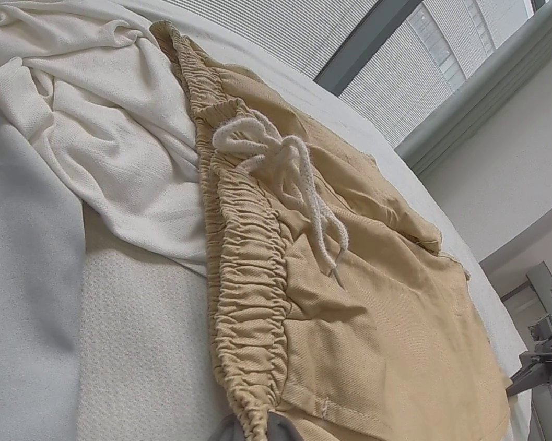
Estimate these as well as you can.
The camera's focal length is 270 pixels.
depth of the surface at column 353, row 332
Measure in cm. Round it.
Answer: 11
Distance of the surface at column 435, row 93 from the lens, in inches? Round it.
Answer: 62
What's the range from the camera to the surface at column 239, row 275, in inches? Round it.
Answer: 4
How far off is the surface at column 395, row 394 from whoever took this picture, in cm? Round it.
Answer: 14
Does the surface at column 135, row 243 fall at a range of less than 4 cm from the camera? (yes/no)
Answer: No
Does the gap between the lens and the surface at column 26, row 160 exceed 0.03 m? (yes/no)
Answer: Yes
